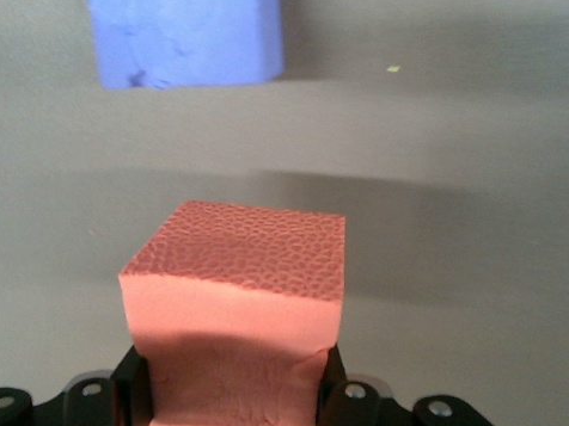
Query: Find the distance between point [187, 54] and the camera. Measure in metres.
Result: The depth is 0.156 metres.
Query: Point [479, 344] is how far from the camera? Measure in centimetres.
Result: Around 25.3 centimetres.
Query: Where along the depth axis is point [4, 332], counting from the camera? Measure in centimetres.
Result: Close to 29.0 centimetres.
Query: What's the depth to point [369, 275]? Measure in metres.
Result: That's 0.245 metres.
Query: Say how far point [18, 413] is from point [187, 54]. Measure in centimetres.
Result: Looks like 11.6 centimetres.
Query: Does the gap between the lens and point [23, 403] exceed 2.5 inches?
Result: yes
